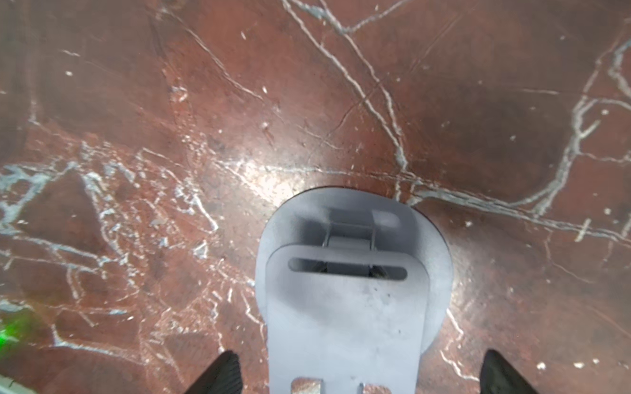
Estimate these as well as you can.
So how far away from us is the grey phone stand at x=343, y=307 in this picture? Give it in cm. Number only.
12.0
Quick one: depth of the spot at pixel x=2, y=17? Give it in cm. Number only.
13.4
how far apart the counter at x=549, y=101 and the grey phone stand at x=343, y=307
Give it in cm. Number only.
9.9
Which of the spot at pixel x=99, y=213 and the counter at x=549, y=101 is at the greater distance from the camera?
spot at pixel x=99, y=213
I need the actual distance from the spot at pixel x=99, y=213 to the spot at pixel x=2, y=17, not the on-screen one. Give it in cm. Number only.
7.6
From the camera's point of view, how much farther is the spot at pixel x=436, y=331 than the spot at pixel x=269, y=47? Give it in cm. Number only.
2.1
